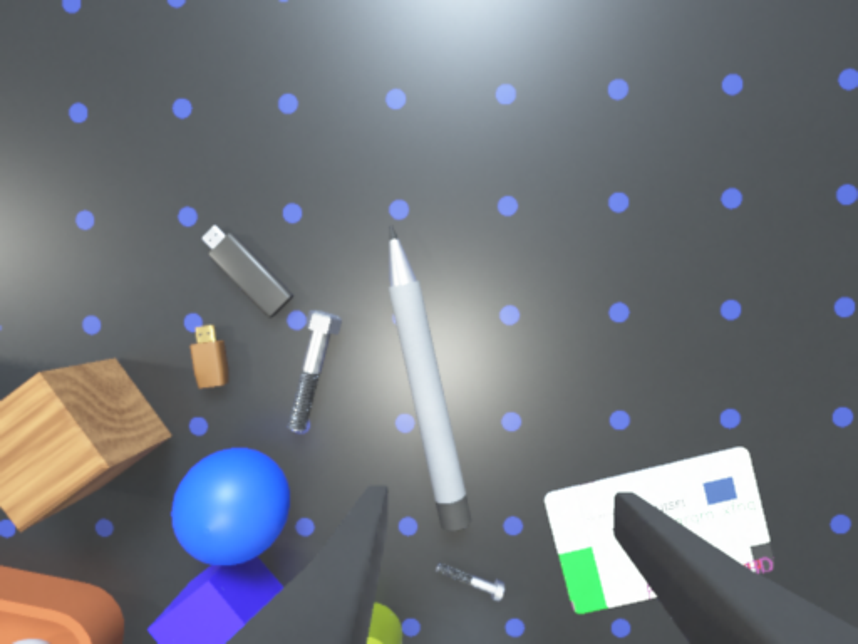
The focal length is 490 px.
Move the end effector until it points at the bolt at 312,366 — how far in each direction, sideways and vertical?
That's 0.069 m to the left and 0.035 m up.
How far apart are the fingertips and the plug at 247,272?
0.136 m from the fingertips.
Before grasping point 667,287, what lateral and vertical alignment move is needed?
0.077 m to the right and 0.067 m up should do it.
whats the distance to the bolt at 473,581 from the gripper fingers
I'd put it at 0.082 m.
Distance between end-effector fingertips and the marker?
The marker is 0.062 m away.
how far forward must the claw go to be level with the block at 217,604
About 0.037 m along the axis.
